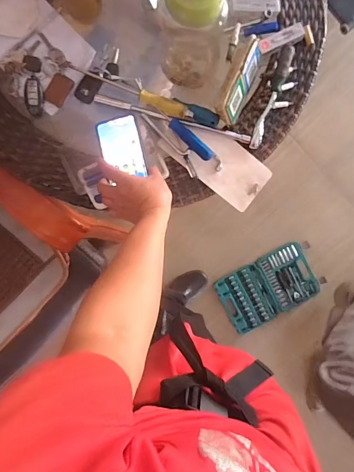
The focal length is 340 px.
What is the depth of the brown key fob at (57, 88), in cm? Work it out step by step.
Edge pixels: (67, 76), (50, 104)
True size across the line of sight ≈ 6.4 cm
Apparent size = sqrt((67 - 50)^2 + (104 - 76)^2) = 33 px
Distance = focal length * true size / apparent size = 340 * 6.4 / 33 = 65.9 cm
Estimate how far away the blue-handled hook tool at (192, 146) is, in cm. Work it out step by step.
Edge pixels: (169, 120), (221, 169)
True size across the line of sight ≈ 14.2 cm
Apparent size = sqrt((221 - 169)^2 + (169 - 120)^2) = 71 px
Distance = focal length * true size / apparent size = 340 * 14.2 / 71 = 68.0 cm
